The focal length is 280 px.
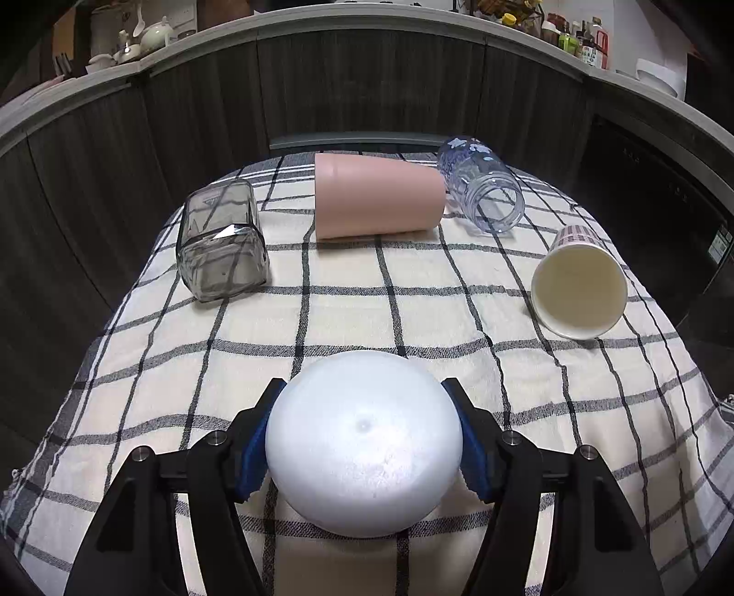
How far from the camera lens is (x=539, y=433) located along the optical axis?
0.408 ft

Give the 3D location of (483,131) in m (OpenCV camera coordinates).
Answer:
(0.346, -0.520, 0.633)

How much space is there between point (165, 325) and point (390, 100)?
72.8cm

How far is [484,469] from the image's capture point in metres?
0.064

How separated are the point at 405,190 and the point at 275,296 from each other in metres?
0.126

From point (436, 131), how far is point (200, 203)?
0.710 meters

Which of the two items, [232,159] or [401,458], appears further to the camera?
[232,159]

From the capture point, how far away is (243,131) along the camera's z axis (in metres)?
0.613

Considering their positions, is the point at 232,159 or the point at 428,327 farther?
the point at 232,159

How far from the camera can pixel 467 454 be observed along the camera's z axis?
78mm

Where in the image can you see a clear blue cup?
[482, 184]

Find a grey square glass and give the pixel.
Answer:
[220, 241]

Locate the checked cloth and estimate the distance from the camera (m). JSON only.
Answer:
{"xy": [349, 311], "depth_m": 0.184}

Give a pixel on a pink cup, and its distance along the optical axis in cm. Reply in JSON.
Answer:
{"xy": [377, 201], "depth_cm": 19.9}

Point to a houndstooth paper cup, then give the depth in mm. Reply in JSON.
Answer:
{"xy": [580, 284], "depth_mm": 147}

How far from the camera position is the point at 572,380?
144 mm

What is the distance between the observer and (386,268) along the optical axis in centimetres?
21.2

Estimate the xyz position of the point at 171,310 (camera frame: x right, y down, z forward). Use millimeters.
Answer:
(-149, -1, 182)

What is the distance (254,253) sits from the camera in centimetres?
17.4

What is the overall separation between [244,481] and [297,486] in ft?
0.049

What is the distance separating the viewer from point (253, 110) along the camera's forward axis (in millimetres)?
569

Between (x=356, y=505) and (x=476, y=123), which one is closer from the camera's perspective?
(x=356, y=505)

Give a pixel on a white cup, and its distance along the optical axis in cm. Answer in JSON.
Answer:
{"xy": [365, 442], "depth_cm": 7.1}
